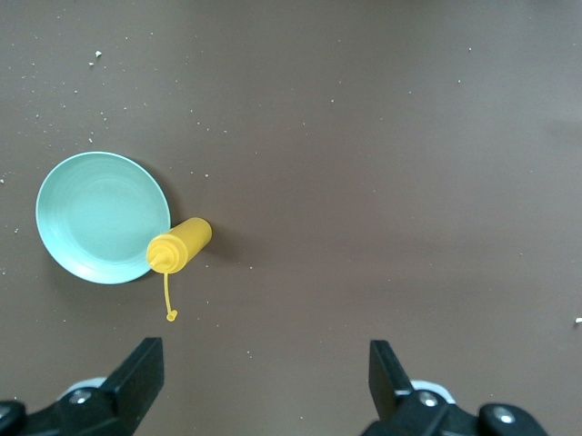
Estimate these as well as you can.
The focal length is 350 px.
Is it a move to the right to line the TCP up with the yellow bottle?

no

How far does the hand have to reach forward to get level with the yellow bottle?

~9.3 inches

